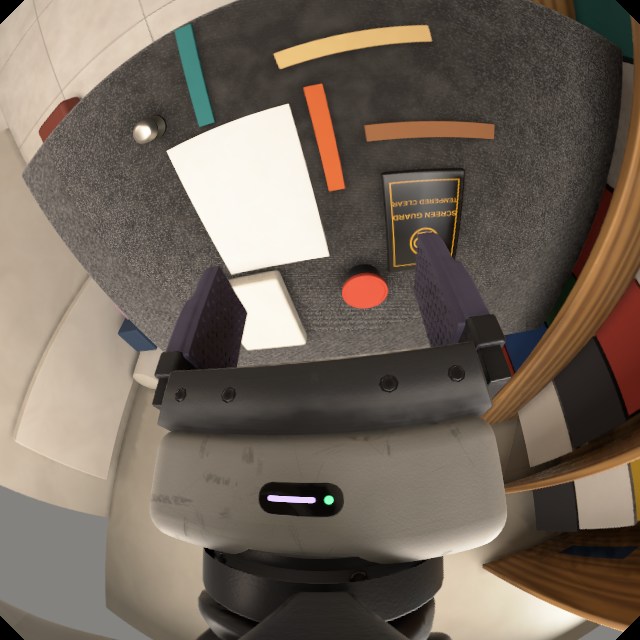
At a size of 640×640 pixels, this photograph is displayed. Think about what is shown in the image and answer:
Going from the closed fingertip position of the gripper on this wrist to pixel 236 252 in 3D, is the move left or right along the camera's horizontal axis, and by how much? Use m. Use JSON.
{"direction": "left", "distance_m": 0.171}

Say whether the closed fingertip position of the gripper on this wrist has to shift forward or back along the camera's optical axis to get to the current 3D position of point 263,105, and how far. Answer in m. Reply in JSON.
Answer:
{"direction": "forward", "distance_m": 0.159}

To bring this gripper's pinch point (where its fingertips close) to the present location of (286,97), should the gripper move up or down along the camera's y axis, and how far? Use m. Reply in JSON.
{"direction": "up", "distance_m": 0.299}

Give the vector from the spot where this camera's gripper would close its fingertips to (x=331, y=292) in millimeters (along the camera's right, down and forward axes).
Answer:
(26, -41, 468)

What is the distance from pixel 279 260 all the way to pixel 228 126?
282mm

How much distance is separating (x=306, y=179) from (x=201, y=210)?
203 mm

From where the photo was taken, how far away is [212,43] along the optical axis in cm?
19.7

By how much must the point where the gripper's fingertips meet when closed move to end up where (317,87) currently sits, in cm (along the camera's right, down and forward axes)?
(-0.4, -30.1, 13.4)

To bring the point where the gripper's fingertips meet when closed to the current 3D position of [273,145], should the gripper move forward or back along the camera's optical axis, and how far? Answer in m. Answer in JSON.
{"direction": "forward", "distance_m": 0.210}

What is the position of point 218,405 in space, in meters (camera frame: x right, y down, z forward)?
(-0.028, 0.024, 0.067)

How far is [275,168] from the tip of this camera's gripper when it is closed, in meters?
0.34

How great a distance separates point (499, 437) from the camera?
1.00 metres

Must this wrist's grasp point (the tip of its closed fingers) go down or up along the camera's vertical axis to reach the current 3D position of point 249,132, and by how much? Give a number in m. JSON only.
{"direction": "up", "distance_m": 0.264}

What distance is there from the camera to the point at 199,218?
0.44 metres

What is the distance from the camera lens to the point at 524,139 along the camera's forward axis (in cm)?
27.9

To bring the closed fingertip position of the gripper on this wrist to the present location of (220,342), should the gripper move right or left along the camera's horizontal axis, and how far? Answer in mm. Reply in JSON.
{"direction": "left", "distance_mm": 47}

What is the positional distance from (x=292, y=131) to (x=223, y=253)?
0.28m

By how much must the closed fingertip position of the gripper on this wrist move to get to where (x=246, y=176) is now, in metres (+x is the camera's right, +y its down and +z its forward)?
(-0.123, -0.216, 0.250)

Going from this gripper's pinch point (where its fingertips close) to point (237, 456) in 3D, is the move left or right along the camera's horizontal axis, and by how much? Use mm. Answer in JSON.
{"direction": "left", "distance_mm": 21}

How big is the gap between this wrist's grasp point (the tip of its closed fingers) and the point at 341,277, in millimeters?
440
